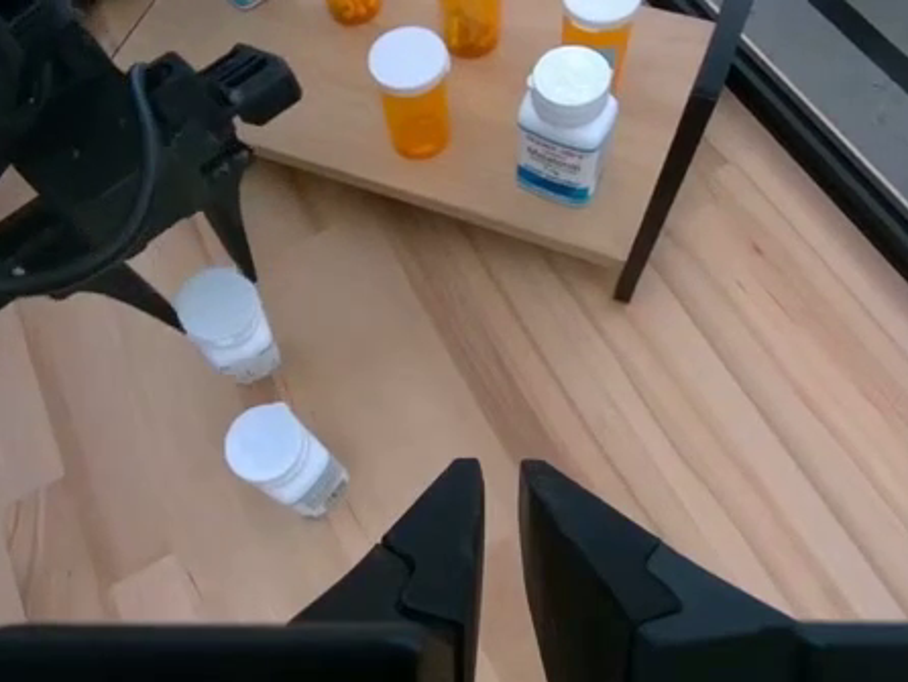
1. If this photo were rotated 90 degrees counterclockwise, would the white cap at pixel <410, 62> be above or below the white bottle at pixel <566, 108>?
below
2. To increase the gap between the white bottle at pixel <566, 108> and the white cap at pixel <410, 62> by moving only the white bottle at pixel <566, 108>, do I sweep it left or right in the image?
right
